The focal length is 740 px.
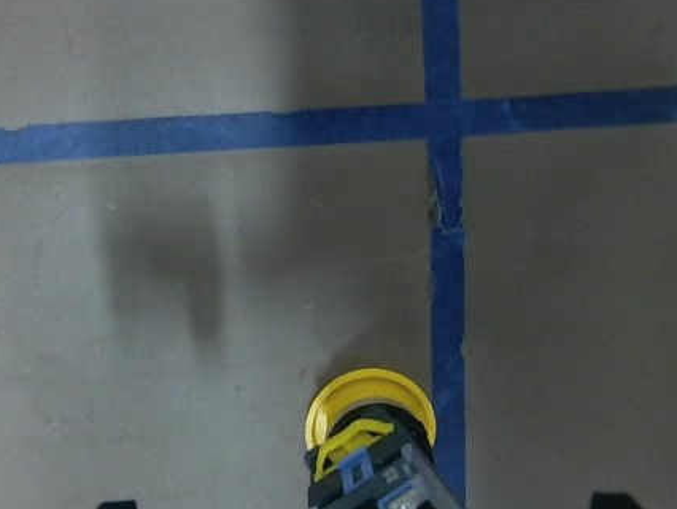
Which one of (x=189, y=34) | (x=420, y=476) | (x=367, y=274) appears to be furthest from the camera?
(x=367, y=274)

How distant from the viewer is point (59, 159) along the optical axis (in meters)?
0.20

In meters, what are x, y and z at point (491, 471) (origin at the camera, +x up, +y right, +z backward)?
(-0.068, 0.048, -0.238)

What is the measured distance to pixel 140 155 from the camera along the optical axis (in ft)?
0.68

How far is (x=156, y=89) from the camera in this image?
20.2 cm

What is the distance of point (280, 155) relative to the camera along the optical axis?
209 millimetres

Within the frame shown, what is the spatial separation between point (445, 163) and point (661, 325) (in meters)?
0.08

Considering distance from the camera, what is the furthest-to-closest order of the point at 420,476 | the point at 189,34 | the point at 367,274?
the point at 367,274
the point at 189,34
the point at 420,476

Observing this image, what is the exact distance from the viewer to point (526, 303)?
0.738 feet

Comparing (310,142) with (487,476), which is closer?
(310,142)

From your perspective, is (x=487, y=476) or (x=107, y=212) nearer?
(x=107, y=212)

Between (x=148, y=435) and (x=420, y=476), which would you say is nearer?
(x=420, y=476)

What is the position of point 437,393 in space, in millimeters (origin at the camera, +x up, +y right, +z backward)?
(-43, 30, -230)

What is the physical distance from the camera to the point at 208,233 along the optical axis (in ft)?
0.70

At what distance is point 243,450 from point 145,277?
0.204 feet

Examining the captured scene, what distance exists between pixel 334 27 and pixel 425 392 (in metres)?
0.11

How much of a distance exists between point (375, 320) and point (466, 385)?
0.04 meters

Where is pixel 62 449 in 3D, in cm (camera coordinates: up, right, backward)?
(-6.0, -8.4, -22.5)

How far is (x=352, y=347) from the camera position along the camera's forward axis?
0.22m

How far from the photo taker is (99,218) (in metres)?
0.21

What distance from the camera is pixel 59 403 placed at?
0.22 meters

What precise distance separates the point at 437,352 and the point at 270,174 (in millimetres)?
74

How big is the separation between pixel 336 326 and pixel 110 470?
0.08 metres
